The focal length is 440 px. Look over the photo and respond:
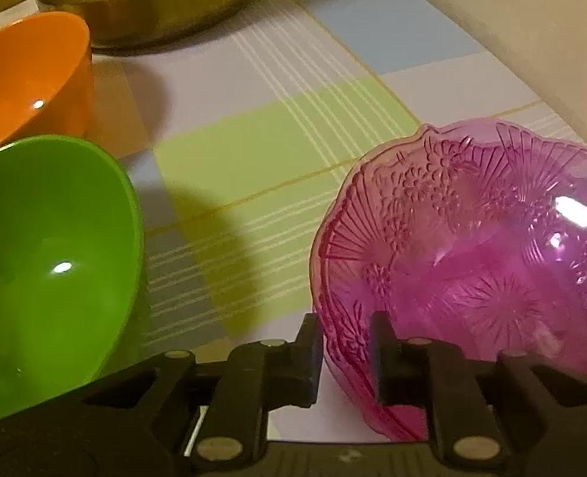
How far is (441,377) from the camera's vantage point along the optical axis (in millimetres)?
82

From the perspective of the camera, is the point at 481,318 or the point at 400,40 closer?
the point at 481,318

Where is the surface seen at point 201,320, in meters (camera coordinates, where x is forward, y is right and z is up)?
(0.228, -0.049, -0.043)

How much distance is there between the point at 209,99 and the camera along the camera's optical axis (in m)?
0.312

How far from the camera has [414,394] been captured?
0.094 m

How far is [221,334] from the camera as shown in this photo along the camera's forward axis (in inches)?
8.81

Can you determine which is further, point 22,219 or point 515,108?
point 515,108

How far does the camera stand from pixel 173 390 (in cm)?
8.1

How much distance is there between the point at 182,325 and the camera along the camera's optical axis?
0.226 m

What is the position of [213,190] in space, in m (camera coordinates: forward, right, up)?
(0.270, -0.050, 0.029)

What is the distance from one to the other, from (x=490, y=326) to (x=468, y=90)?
198 mm

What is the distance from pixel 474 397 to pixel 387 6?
1.294ft

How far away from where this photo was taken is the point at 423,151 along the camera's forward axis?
0.713 ft

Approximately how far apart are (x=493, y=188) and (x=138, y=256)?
0.179m

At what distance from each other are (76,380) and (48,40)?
0.238 metres

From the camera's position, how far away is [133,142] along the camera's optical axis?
294 mm

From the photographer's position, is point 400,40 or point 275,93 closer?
point 275,93
